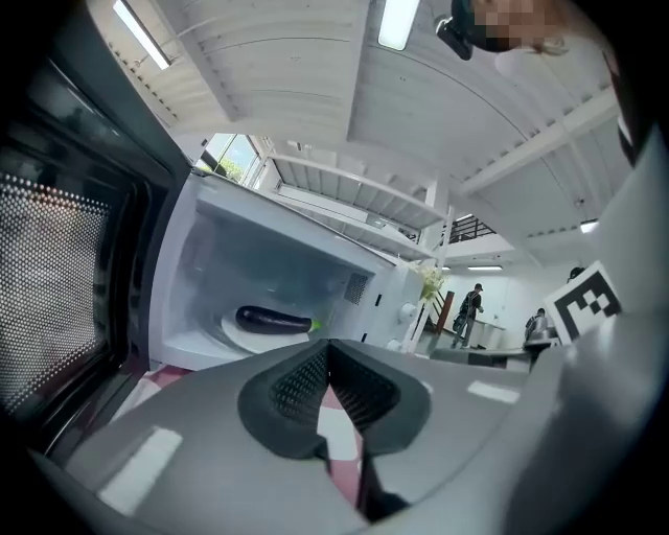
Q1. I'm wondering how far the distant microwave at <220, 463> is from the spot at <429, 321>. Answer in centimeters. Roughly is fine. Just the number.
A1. no distant microwave in view

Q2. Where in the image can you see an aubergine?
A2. <273, 320>

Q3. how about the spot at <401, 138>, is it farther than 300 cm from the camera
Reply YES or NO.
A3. NO

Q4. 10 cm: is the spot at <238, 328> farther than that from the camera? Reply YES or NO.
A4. YES

